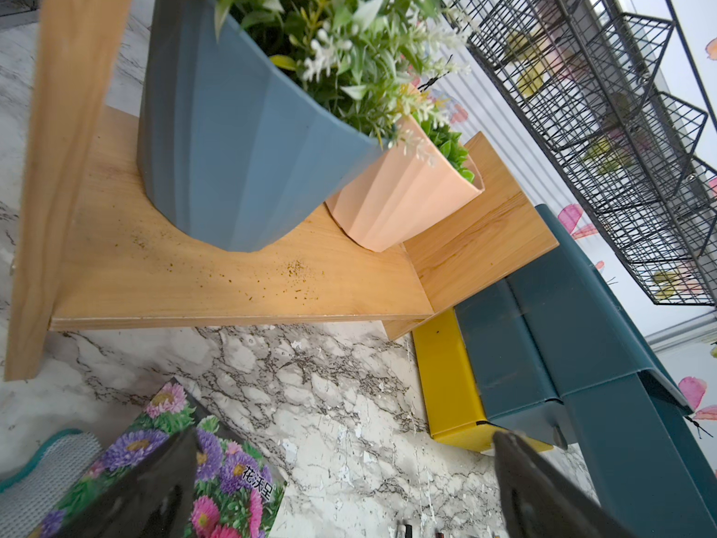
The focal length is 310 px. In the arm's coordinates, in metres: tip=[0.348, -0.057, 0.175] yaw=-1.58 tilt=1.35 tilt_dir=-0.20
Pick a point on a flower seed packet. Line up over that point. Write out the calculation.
Flower seed packet: pixel (242, 486)
Going straight down, the gripper lands at: (161, 530)
Error right in the image ≈ 0.037 m
Error up in the image ≈ 0.024 m
Image right, in the arm's axes = (cos(yaw), sin(yaw)) = (cos(-1.58), sin(-1.58)) = (-0.009, -1.000)
Image up, in the arm's axes = (-sin(yaw), cos(yaw)) = (1.000, -0.009)
Move = error right · image right + error up · image up = 0.037 · (-0.009, -1.000) + 0.024 · (1.000, -0.009) = (0.024, -0.037) m
New position = tip + move = (0.348, -0.057) + (0.024, -0.037) = (0.372, -0.094) m
Distance to move = √(0.024² + (-0.037)²) = 0.044 m
Lined up before the move (within 0.02 m)? 0.044 ≥ 0.02, so no
